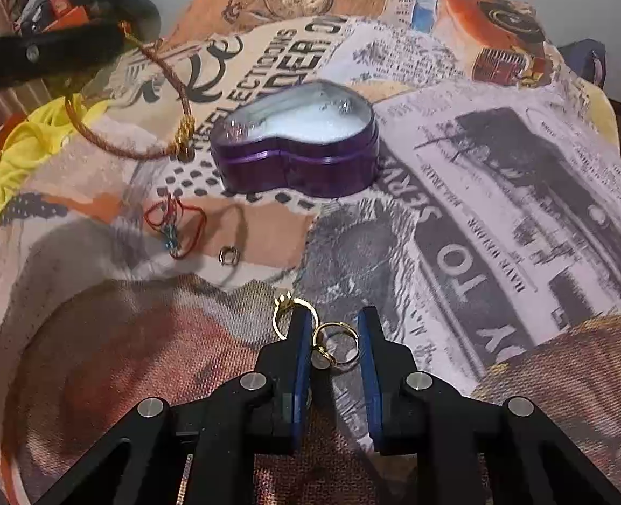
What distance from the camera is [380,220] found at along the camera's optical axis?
0.527ft

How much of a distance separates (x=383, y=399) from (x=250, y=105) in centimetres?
20.2

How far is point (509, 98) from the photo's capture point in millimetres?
224

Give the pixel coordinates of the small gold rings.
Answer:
(334, 343)

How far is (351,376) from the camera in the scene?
12.1 cm

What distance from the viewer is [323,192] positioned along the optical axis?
178 millimetres

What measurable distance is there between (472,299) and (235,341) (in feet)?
0.334

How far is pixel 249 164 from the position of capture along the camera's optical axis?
0.588ft

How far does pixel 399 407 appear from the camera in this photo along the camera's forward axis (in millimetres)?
72

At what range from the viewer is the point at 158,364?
0.130m

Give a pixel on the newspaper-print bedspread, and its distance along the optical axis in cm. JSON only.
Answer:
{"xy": [528, 214], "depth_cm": 14.6}

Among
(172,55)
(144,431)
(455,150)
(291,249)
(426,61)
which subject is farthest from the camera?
(172,55)

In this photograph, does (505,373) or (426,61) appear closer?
(505,373)

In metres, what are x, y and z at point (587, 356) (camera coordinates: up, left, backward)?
(-0.045, -0.113, -0.097)

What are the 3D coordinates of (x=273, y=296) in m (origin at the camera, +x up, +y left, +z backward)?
(-0.020, 0.017, -0.150)

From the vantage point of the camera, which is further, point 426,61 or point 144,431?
point 426,61

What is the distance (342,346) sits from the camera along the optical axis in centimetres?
13.0

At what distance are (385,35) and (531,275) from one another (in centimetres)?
31.6

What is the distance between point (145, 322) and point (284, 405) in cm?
10.2
